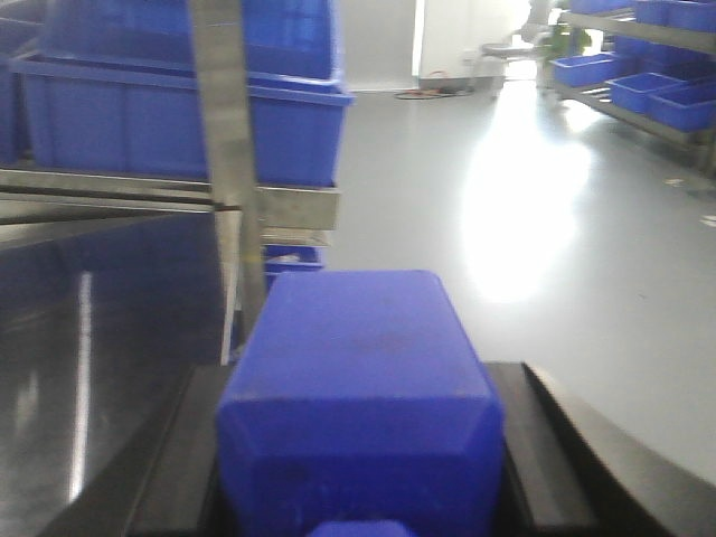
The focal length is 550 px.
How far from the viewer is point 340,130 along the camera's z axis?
856 millimetres

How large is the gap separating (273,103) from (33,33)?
468 millimetres

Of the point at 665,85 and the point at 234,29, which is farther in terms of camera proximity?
the point at 665,85

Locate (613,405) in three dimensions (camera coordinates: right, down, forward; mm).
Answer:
(659, 397, 1443)

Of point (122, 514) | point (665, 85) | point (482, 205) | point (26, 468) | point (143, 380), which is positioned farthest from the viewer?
point (665, 85)

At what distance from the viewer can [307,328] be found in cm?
9.5

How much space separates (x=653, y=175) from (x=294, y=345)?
10.536 ft

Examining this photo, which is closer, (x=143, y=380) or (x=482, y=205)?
(x=143, y=380)

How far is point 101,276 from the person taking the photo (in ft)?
2.094

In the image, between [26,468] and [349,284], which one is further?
[26,468]

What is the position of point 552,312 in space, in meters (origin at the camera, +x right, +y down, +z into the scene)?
(0.635, 0.201, 1.818)

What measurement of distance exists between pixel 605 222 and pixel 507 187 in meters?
0.533

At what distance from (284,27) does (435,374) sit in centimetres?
110.6

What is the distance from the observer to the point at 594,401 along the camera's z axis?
57.60 inches

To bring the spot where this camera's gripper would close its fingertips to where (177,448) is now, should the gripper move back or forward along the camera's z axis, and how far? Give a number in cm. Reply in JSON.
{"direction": "back", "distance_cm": 2.5}

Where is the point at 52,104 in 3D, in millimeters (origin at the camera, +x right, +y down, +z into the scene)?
(-423, -204, 786)

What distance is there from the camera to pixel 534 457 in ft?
0.330

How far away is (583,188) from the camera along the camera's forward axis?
275.5 centimetres

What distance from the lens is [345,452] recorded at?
72 millimetres

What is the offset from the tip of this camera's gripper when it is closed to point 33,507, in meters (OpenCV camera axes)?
(-0.194, 0.124, 0.217)

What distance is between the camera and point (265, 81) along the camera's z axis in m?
0.811

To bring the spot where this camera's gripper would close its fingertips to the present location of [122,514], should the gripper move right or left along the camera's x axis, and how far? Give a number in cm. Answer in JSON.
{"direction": "left", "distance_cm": 3.2}

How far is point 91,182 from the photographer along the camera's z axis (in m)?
0.814

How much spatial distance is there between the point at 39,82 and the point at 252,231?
348 mm

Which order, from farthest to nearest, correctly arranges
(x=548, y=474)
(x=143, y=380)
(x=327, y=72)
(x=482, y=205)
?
1. (x=482, y=205)
2. (x=327, y=72)
3. (x=143, y=380)
4. (x=548, y=474)

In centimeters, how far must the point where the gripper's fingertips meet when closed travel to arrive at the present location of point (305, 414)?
4.7

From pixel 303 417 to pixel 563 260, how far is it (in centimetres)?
219.7
